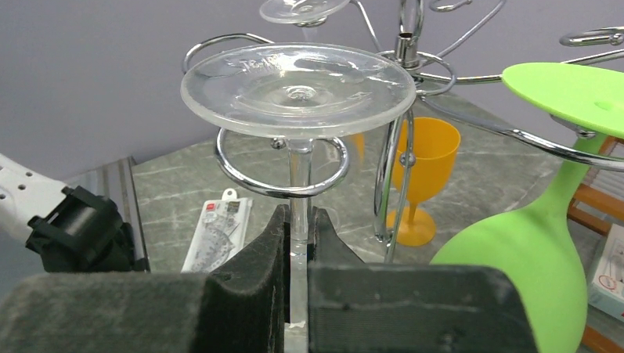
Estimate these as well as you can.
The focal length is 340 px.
| farther target (pixel (x=37, y=38), pixel (x=261, y=262)) | pixel (x=37, y=38) |
| farther of pixel (x=581, y=174) and pixel (x=568, y=249) | pixel (x=568, y=249) |
| estimated 3D distance, pixel (x=568, y=249) to pixel (x=398, y=250) (centimetres) | 33 |
| lens-to-pixel (x=466, y=130) distance (centimetres) | 67 |
| d(pixel (x=581, y=174), pixel (x=261, y=262)) (centimetres) | 13 |
| viewer distance to pixel (x=398, y=250) (centimetres) | 48 |
